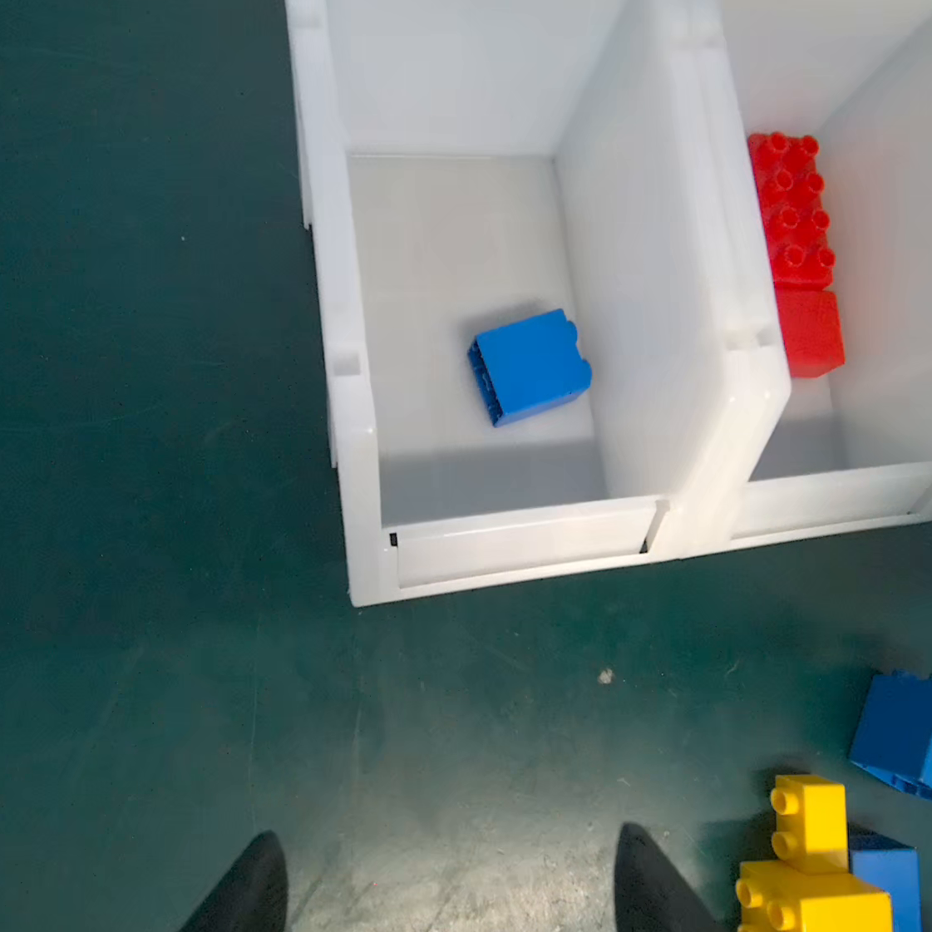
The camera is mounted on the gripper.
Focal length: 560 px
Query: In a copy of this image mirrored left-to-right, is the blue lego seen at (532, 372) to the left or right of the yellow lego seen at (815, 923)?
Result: right
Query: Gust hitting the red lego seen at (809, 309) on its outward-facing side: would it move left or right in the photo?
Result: left
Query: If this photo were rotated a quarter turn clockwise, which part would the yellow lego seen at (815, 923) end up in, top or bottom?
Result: bottom
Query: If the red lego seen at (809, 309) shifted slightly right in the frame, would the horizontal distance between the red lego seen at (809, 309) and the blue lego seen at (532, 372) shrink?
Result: no
